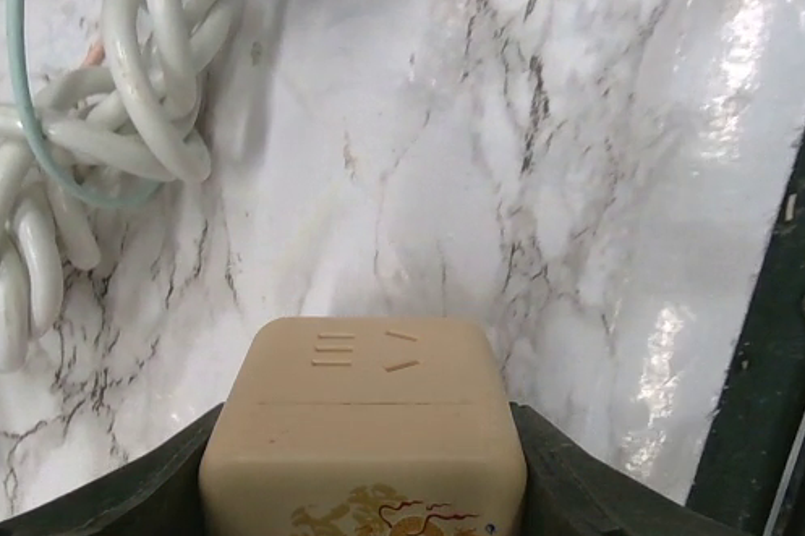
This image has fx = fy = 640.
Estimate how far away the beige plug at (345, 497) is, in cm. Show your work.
Real span ≈ 5.3 cm
Opposite edges: (203, 497), (522, 497)
Span in the image = 522 - 203 = 319 px
Distance from the camera = focal length · real span / span in the image = 640 · 5.3 / 319 = 10.6 cm
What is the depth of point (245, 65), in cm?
18.4
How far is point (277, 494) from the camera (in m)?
0.10
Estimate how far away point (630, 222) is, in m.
0.17
